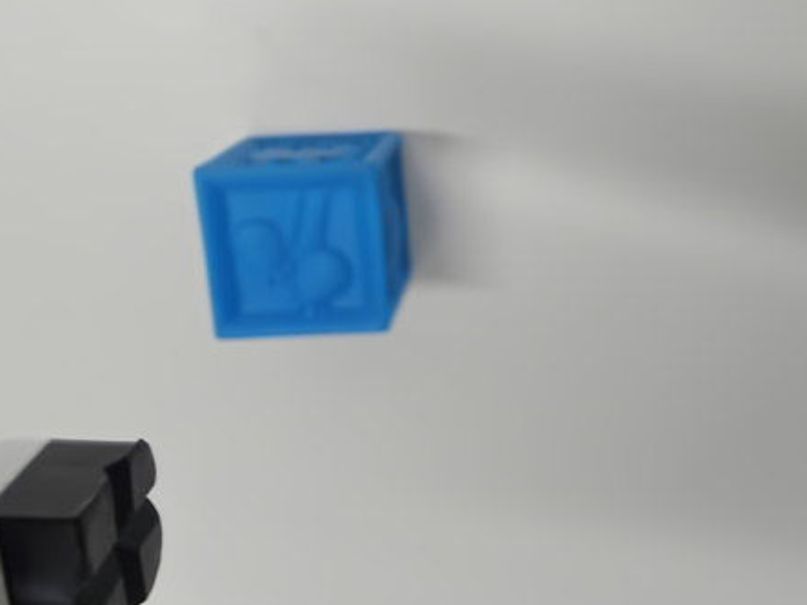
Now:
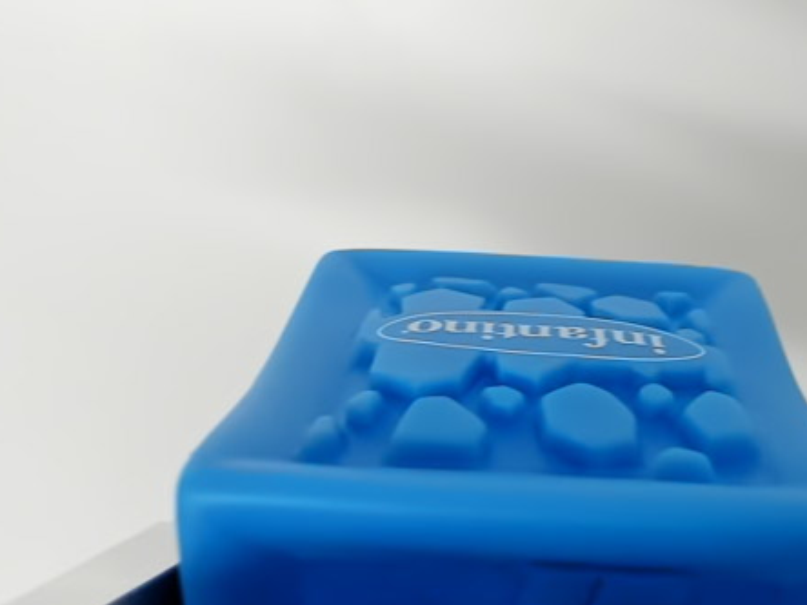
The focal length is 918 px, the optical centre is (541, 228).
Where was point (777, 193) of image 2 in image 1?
[636, 160]
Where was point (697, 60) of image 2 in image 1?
[557, 62]
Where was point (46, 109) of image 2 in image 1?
[58, 155]
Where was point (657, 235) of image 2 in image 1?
[546, 204]
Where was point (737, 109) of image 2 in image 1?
[594, 97]
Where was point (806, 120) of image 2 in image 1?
[650, 100]
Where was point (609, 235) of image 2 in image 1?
[509, 208]
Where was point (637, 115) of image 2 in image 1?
[516, 110]
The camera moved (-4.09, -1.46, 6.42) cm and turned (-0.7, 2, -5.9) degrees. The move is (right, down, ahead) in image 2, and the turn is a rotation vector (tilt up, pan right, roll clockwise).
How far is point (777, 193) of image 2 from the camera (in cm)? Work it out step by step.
Same point in image 1: (636, 160)
Lens distortion: small
Without the rotation = (636, 160) rotated by (0.7, -2, 5.9) degrees = (611, 157)
Shift in x = 611 - 777 = -166 px
Pixels from centre = 611 - 541 = 70 px
Depth = (focal length * move right - pixels from centre * move ahead) / shift = (918 * (-4.09) - 70 * 6.42) / (-166) = (-3754.62 - 449.4) / (-166) = -4204.02 / (-166) = 25.3 cm
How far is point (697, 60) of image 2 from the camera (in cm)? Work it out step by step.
Same point in image 1: (557, 62)
Lens distortion: small
Without the rotation = (557, 62) rotated by (0.7, -2, 5.9) degrees = (543, 51)
Shift in x = 543 - 697 = -154 px
Pixels from centre = 543 - 541 = 2 px
Depth = (focal length * move right - pixels from centre * move ahead) / shift = (918 * (-4.09) - 2 * 6.42) / (-154) = (-3754.62 - 12.84) / (-154) = -3767.46 / (-154) = 24.5 cm
